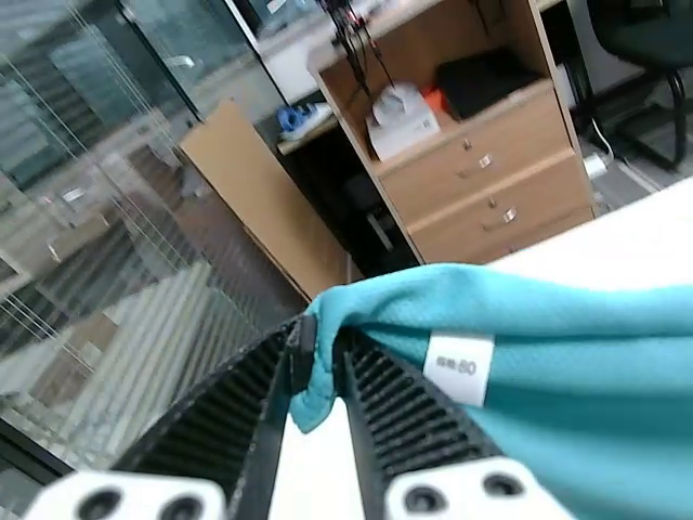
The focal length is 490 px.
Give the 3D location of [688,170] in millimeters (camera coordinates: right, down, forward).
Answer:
(1151, -271, 1606)

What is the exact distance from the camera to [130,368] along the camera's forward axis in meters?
0.81

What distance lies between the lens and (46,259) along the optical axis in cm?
75.9

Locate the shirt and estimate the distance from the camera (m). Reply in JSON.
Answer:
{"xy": [585, 359], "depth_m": 0.121}

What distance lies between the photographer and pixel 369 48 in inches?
54.26

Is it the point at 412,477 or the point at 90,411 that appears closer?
the point at 412,477

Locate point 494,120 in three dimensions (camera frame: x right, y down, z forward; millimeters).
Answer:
(397, -332, 1232)

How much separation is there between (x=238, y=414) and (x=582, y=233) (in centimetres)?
57.9

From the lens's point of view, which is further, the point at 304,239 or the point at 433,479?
the point at 304,239

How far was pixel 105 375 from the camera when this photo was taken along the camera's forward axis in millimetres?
764

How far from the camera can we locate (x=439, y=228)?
138.2 cm

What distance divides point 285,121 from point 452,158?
640 millimetres

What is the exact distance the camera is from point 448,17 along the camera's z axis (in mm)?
1361

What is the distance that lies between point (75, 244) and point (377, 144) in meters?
0.83

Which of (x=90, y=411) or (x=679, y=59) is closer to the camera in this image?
(x=90, y=411)

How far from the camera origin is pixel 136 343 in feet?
2.78

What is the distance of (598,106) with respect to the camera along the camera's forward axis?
6.483ft

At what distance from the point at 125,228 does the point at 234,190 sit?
0.32 metres
